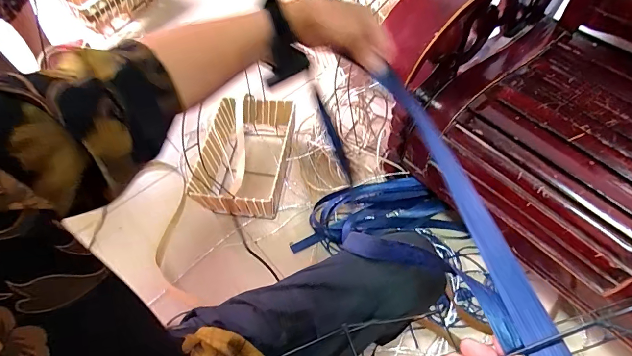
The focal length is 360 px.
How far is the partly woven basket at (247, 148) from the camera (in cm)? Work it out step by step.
Edges: (248, 94), (225, 214)
Real size ~ 35.2 cm
Size in pixels = sqrt((248 - 225)**2 + (214 - 94)**2) = 122 px
Depth = focal length * real size / size in pixels = 360 * 35.2 / 122 = 103.9 cm
